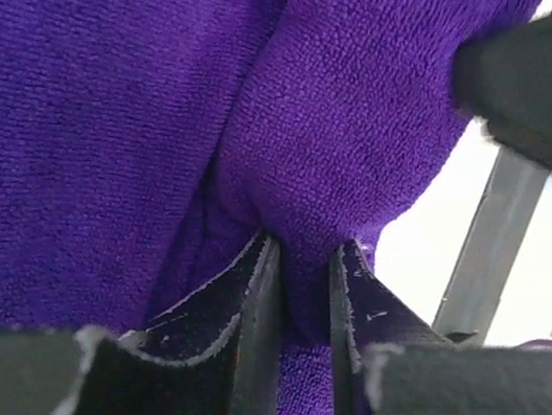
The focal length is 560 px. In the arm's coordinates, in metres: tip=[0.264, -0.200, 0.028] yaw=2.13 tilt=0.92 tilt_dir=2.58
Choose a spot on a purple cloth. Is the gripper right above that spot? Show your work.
Purple cloth: pixel (167, 43)
Where the gripper would land: (250, 208)
Gap right in the image ≈ -0.022 m
Gap up in the image ≈ 0.054 m
Image right, in the arm's axes = (cos(yaw), sin(yaw)) = (cos(2.13), sin(2.13)) = (-0.531, 0.848)
Image up, in the arm's axes = (-sin(yaw), cos(yaw)) = (-0.848, -0.531)
Move = gap right × image right + gap up × image up = -0.022 × (-0.531, 0.848) + 0.054 × (-0.848, -0.531) = (-0.034, -0.047) m
Target = tip + move = (0.264, -0.200) + (-0.034, -0.047) = (0.230, -0.247) m
Length of the move = √((-0.034)² + (-0.047)²) = 0.058 m
Lined up (within 0.02 m)? 0.058 ≥ 0.02, so no
